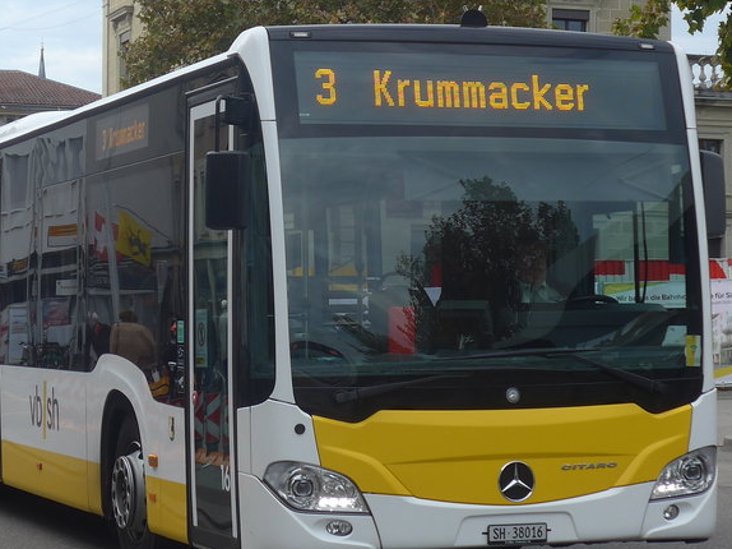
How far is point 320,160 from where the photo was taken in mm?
8767

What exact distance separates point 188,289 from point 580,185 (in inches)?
84.8

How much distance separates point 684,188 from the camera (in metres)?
9.33

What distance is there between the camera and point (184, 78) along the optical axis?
9942 mm

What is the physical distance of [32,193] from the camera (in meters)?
13.0

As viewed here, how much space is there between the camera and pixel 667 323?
9156 mm

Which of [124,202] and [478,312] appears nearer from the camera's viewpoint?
[478,312]

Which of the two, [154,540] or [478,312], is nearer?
[478,312]

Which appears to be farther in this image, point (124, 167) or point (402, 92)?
point (124, 167)

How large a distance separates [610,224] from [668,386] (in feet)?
2.85

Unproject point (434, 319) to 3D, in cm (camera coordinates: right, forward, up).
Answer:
(33, 875, -22)

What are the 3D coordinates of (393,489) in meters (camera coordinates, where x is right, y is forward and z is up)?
(0.13, 8.60, -1.02)

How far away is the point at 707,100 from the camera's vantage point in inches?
1978

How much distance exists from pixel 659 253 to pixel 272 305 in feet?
6.69

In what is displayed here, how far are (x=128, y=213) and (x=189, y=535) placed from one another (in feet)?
7.05

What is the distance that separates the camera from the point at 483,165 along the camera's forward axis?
29.6ft

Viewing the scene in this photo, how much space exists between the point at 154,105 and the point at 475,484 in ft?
10.3

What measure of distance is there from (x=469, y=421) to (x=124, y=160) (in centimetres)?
324

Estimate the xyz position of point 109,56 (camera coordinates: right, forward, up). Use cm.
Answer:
(-774, 5427, 655)

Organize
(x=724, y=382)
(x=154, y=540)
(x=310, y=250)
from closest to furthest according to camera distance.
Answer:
1. (x=310, y=250)
2. (x=154, y=540)
3. (x=724, y=382)

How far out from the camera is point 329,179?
8.77 meters

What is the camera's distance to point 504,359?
881 cm

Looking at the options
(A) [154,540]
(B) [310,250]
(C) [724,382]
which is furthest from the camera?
(C) [724,382]
